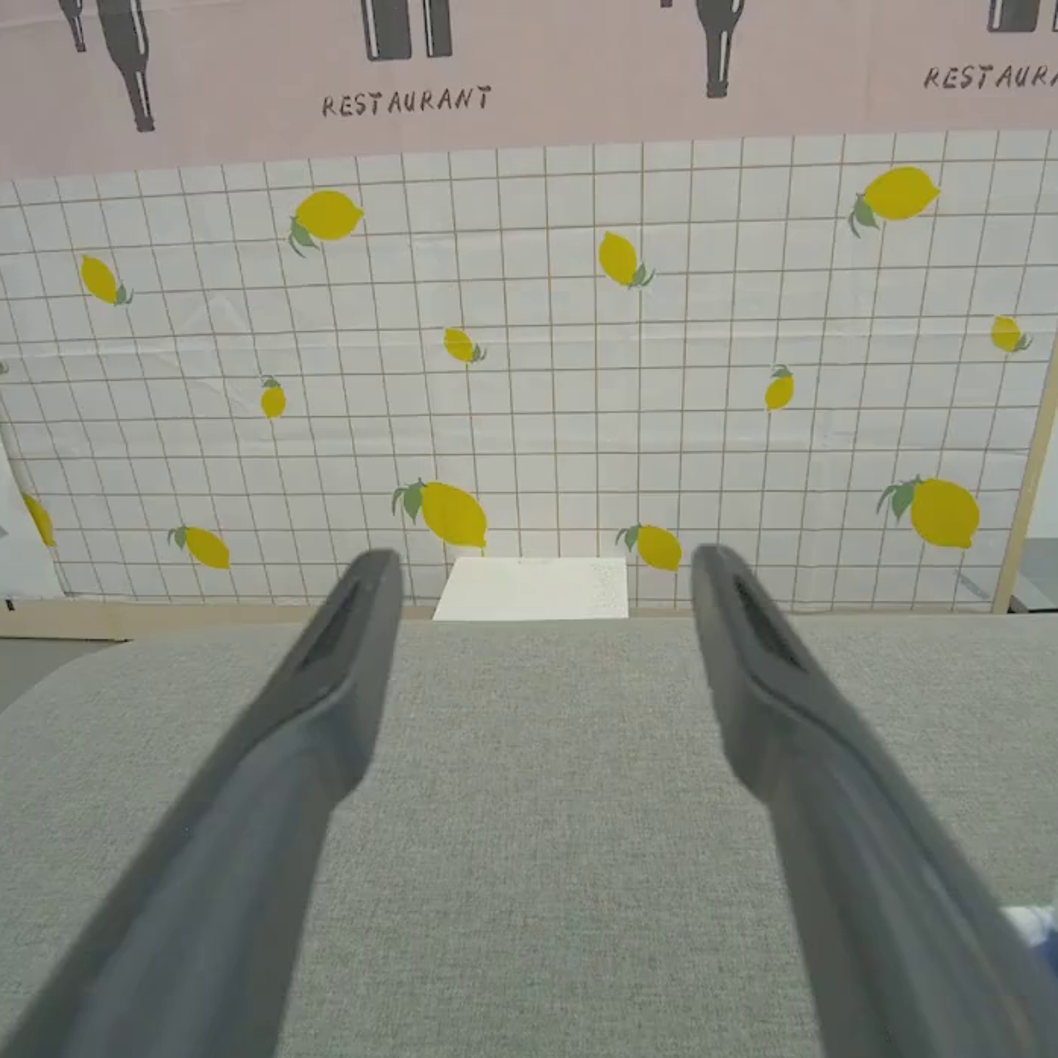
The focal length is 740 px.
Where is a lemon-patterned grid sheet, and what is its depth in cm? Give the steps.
Position in the image: (287, 374)
Edge pixels: (512, 148), (518, 555)
Size in pixels = sqrt((518 - 512)^2 + (555 - 148)^2) = 407 px
True size: about 45.7 cm
Distance from the camera = focal length * true size / size in pixels = 740 * 45.7 / 407 = 83.1 cm
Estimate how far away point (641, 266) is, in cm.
77.6
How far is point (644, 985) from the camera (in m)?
0.21
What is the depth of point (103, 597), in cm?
102.9
